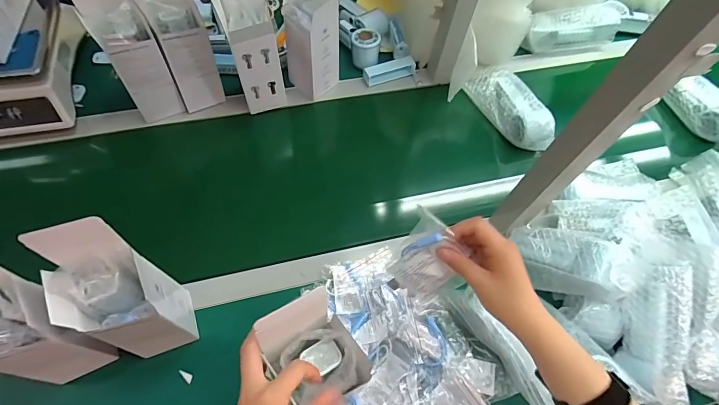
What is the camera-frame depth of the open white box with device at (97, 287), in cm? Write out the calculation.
Edge pixels: (92, 215), (148, 358)
Physical size across the view: about 17.2 cm
Size in pixels = sqrt((148 - 92)^2 + (358 - 215)^2) = 154 px
Focal length: about 390 px
Depth = focal length * physical size / size in pixels = 390 * 17.2 / 154 = 43.6 cm
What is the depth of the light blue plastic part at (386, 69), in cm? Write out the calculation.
Edge pixels: (363, 78), (415, 63)
Physical size across the view: about 10.8 cm
Size in pixels = sqrt((415 - 363)^2 + (78 - 63)^2) = 54 px
Depth = focal length * physical size / size in pixels = 390 * 10.8 / 54 = 78.0 cm
